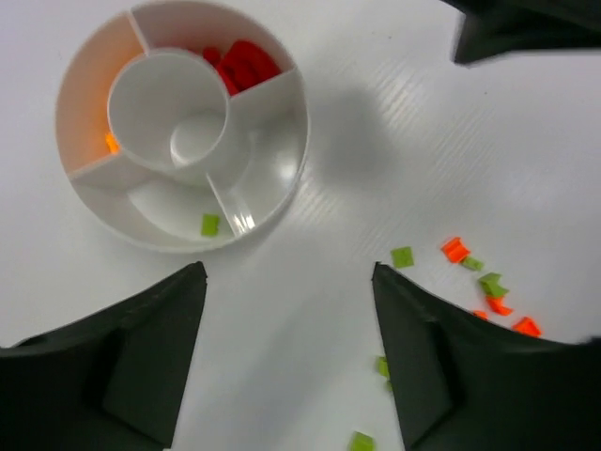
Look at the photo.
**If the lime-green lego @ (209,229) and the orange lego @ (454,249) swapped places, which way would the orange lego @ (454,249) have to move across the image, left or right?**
Left

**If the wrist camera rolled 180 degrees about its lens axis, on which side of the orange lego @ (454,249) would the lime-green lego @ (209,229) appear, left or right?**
Right

